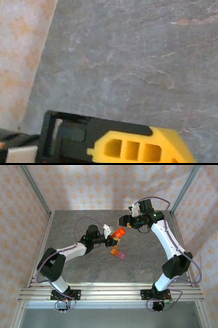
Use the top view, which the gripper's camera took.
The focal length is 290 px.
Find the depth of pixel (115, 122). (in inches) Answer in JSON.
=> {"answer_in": 6.9}
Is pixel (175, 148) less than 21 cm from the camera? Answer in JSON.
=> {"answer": true}
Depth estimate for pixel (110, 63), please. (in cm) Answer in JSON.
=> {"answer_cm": 54.5}
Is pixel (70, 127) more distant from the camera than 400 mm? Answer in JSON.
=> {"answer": false}
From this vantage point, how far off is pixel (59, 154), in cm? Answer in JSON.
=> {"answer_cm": 18.4}
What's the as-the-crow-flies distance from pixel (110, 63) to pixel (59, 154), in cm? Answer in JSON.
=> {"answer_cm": 37.1}
